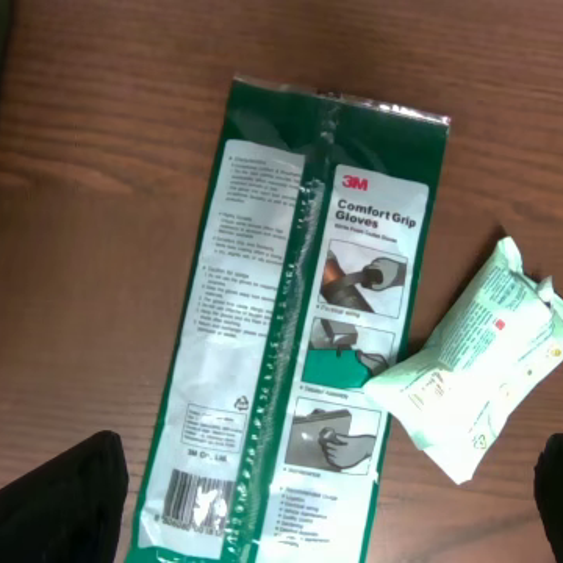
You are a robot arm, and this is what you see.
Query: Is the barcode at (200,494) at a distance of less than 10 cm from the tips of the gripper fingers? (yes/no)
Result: no
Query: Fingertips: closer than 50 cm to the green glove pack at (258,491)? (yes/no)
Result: yes
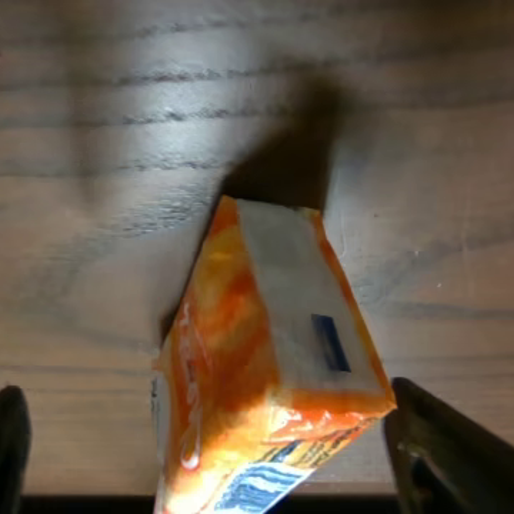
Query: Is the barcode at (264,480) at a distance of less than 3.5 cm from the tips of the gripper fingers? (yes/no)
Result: yes
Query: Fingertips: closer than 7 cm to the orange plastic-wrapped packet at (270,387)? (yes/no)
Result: yes
